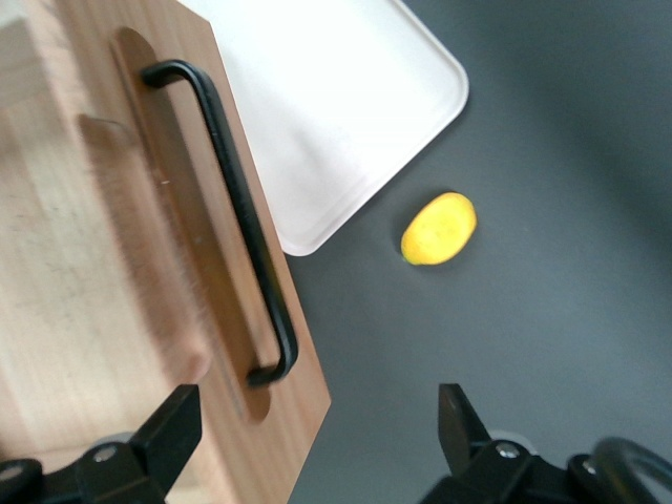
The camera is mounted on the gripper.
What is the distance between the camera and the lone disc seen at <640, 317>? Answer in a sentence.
I can't tell, because I don't see any lone disc.

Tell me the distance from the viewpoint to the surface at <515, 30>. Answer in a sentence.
The distance from the camera to the surface at <515, 30> comes out to 37.6 centimetres.

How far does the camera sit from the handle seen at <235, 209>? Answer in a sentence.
From the viewpoint of this photo, the handle seen at <235, 209> is 19.2 centimetres away.

